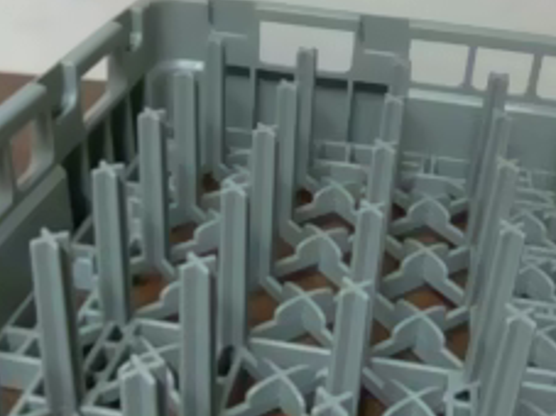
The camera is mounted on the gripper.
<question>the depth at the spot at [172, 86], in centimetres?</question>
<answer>The distance between the lens and the spot at [172, 86] is 50.1 cm.</answer>
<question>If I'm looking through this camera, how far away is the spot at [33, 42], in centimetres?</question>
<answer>The spot at [33, 42] appears at a camera distance of 61.7 cm.</answer>
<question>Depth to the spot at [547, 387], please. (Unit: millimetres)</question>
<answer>The spot at [547, 387] is at a depth of 326 mm.</answer>
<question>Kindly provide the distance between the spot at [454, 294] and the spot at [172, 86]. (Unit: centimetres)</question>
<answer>A straight line from the spot at [454, 294] to the spot at [172, 86] would be 22.3 cm long.</answer>
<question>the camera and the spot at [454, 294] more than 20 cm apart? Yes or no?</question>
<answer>Yes.</answer>
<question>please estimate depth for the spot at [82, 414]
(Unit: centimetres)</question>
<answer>The spot at [82, 414] lies at roughly 30.8 cm from the camera.</answer>
